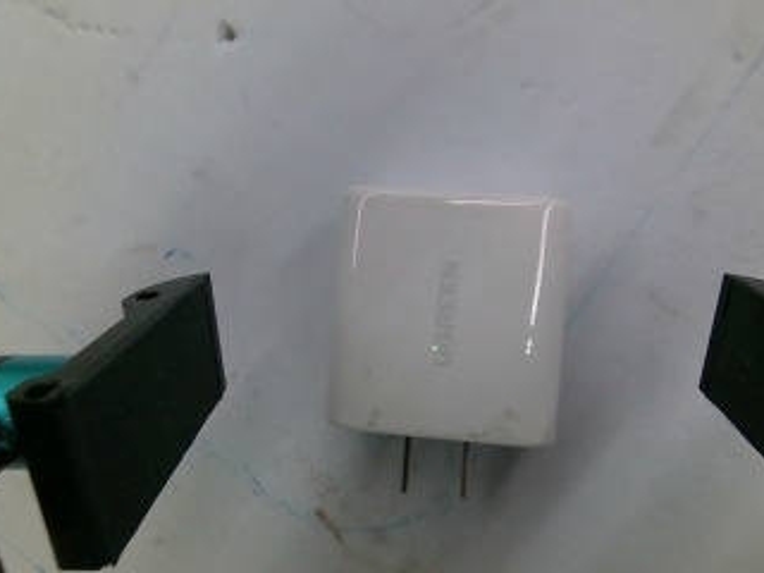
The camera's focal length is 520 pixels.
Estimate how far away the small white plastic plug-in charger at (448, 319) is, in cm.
9.5
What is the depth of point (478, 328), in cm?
9.4
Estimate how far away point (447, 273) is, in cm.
9.5
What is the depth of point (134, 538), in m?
0.124
